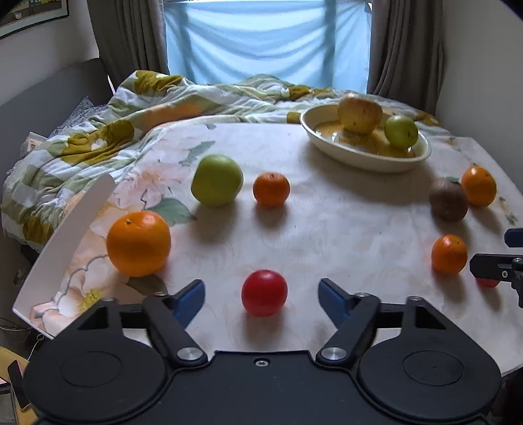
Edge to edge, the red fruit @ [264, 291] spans 29 millimetres.
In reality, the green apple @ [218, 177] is 45 millimetres wide.
